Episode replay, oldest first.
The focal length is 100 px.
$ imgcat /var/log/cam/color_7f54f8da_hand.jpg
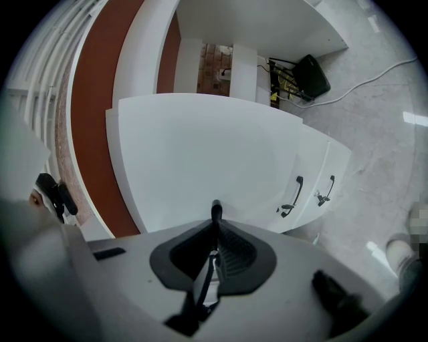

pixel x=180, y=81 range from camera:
0.448 meters
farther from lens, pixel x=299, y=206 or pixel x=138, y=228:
pixel x=299, y=206
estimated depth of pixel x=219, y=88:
0.619 meters
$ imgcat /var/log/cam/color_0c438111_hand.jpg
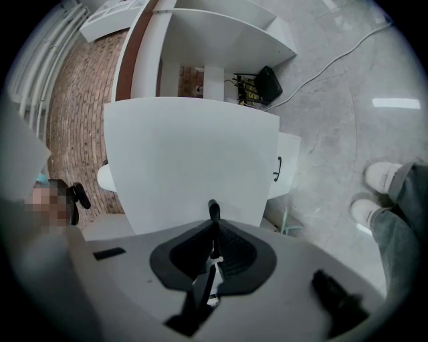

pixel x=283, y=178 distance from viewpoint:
0.448 meters
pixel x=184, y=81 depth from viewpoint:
0.709 meters
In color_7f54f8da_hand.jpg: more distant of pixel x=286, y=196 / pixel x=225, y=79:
pixel x=225, y=79
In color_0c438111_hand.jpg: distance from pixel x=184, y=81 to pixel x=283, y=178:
1.056 meters
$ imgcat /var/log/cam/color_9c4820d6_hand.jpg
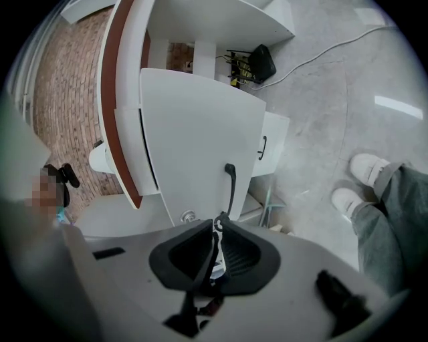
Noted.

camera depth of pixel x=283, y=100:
0.409 meters
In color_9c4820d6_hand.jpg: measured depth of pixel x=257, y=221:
0.610 meters
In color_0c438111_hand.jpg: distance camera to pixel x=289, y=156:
0.419 meters
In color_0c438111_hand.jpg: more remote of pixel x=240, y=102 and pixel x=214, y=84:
pixel x=240, y=102
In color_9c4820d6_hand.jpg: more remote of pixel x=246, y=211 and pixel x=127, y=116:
pixel x=246, y=211
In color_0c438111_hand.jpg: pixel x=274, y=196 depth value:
0.465 meters
